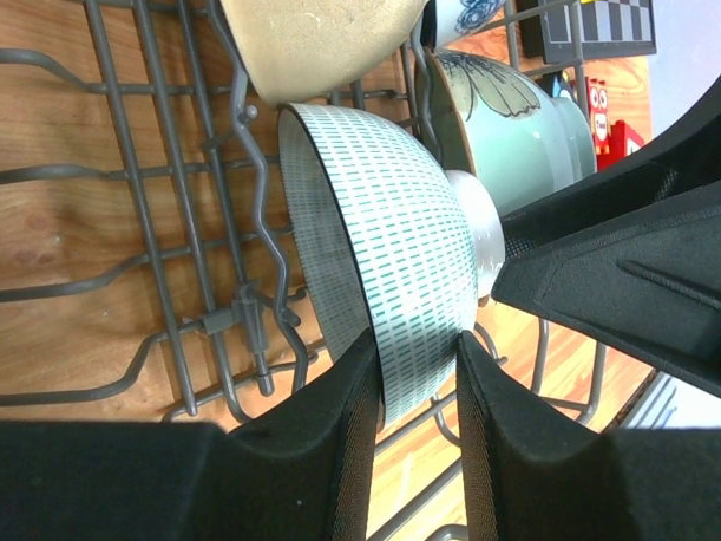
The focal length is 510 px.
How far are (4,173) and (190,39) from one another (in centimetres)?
8.1

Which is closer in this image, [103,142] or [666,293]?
[666,293]

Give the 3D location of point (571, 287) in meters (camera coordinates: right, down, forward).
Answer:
(0.058, 0.005, 0.135)

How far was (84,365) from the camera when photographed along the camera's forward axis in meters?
0.18

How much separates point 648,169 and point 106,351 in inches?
7.55

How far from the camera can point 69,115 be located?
174 millimetres

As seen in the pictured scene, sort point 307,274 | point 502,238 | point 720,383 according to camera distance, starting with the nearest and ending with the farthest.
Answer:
point 720,383
point 502,238
point 307,274

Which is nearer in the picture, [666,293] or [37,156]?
[666,293]

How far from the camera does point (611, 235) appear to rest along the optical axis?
128 mm

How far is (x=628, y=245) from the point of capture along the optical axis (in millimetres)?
129

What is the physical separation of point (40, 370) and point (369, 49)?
0.14 meters

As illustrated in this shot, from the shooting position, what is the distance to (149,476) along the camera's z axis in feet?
0.11

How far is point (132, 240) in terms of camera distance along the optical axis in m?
0.19

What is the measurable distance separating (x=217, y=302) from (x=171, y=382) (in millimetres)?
34

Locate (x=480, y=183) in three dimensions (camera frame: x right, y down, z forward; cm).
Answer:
(4.0, -2.9, 16.5)

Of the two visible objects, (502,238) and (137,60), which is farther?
(137,60)

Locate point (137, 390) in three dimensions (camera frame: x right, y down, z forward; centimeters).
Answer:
(-7.8, 4.2, 18.9)

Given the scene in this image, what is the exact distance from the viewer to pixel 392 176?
0.14 metres

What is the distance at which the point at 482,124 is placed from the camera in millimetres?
176

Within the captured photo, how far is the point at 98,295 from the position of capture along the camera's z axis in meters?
0.18

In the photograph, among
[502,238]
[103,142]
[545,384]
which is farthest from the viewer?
[545,384]

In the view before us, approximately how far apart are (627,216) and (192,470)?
12.8cm

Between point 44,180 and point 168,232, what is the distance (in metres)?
0.04
